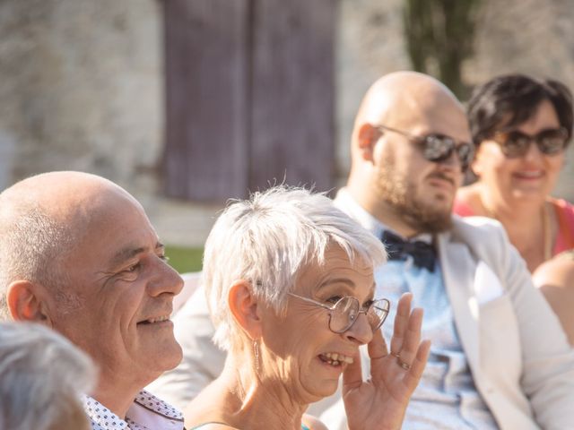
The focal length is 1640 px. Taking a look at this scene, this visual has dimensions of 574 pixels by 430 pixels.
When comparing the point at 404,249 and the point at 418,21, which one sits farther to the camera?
the point at 418,21

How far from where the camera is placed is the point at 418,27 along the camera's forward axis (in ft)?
49.2

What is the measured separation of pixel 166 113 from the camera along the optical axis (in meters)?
16.1

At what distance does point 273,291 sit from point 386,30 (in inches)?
462

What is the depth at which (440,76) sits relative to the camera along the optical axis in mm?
14838

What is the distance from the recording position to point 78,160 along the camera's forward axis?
16514 millimetres

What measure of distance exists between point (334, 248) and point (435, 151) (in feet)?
6.27

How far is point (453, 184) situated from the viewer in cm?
575

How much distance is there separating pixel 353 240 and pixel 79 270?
82cm

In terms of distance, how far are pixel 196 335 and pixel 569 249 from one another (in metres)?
2.53

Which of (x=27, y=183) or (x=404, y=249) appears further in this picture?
(x=404, y=249)

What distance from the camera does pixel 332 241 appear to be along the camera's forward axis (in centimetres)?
383

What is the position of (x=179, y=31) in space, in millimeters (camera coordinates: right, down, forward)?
(-1045, -1788, 15996)

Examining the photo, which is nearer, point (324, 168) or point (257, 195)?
point (257, 195)

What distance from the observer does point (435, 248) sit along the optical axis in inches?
225

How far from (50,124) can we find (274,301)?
43.0ft

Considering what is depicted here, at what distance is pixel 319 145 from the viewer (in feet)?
51.9

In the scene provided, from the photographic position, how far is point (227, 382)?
12.6 feet

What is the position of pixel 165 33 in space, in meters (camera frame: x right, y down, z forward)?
(-1.19, -1.77, 16.01)

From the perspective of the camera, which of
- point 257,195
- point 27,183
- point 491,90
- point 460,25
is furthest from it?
point 460,25

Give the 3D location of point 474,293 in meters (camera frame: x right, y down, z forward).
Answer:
(0.62, 0.26, 5.38)

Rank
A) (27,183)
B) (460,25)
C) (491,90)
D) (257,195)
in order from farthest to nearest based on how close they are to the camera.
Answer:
1. (460,25)
2. (491,90)
3. (257,195)
4. (27,183)

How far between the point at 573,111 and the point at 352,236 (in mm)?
3171
